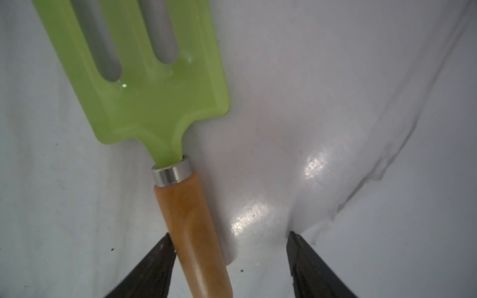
[INFO] delta to the rake at pixel [160, 103] (gripper frame): left by 1 inch, up by 3 inches and forward by 1 inch
